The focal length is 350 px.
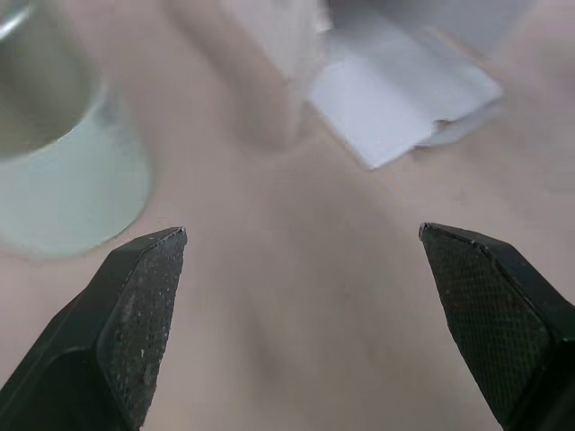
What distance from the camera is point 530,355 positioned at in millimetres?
61

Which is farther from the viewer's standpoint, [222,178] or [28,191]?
[222,178]

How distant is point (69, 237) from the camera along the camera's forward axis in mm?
153

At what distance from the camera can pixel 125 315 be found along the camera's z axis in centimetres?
6.3

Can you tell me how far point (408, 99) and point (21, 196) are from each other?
23.2cm

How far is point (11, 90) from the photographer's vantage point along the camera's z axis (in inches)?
4.08

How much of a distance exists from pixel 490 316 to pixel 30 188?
0.485ft

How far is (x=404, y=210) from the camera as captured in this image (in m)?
0.205

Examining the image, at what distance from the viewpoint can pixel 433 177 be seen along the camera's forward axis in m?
0.221

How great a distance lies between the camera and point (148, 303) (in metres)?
0.073

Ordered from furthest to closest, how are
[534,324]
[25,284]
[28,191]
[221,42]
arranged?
[221,42], [25,284], [28,191], [534,324]

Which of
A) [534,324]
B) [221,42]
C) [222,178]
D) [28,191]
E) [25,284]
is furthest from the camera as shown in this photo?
[221,42]

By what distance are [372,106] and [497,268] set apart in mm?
191

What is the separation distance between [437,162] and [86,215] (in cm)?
20.0

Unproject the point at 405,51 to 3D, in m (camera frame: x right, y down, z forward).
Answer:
(0.091, -0.127, 0.276)

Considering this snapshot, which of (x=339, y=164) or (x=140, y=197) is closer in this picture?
(x=140, y=197)

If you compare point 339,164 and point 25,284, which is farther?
point 339,164

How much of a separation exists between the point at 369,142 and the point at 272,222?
0.087 meters

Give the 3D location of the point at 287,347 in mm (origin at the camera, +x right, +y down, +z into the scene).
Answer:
(-1, 59, 157)

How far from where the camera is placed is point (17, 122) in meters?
0.109

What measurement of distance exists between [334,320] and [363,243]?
45 mm

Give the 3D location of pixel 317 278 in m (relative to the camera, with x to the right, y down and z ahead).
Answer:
(0.014, 0.032, 0.174)

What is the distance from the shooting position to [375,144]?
0.737 ft
